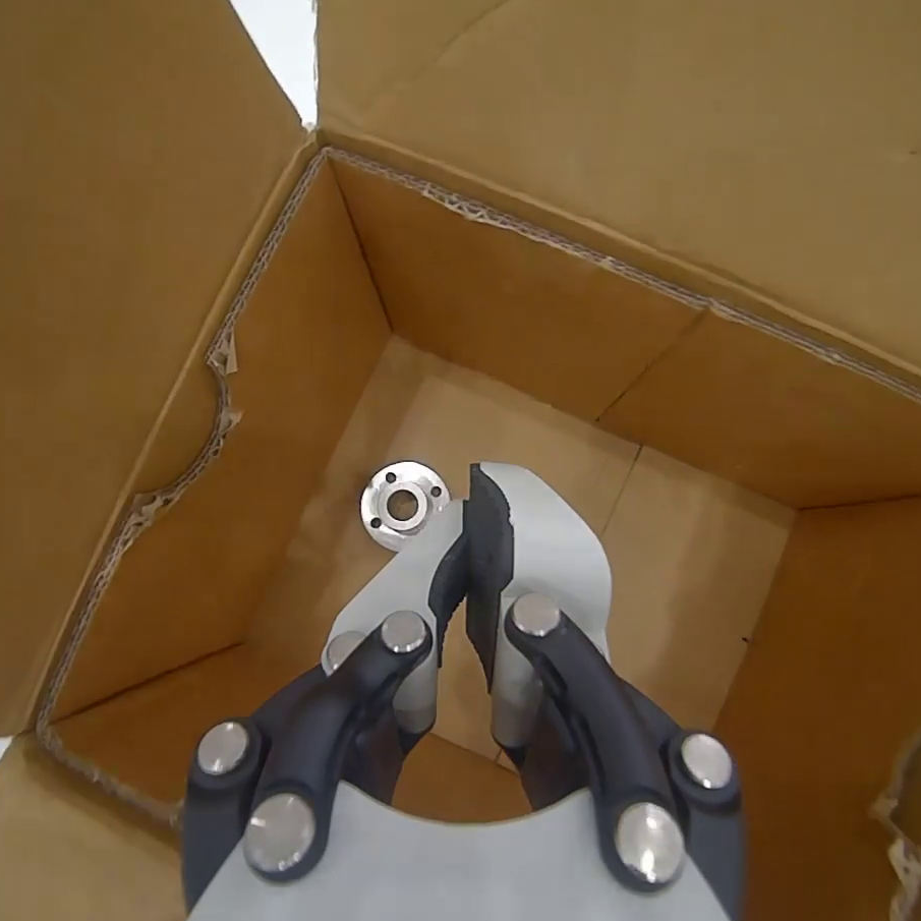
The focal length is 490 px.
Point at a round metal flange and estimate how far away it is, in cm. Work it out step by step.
Position in the image: (405, 493)
Edges: (368, 532), (431, 469)
Apparent size = √((431 − 368)² + (532 − 469)²) = 89 px
Actual size ≈ 5.5 cm
Depth = focal length × actual size ÷ apparent size = 490 × 5.5 ÷ 89 = 30.3 cm
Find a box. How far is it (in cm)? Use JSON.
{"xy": [790, 280], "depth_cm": 14.4}
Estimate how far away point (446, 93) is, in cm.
14.3
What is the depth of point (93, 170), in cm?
11.0
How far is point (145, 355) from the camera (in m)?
0.143
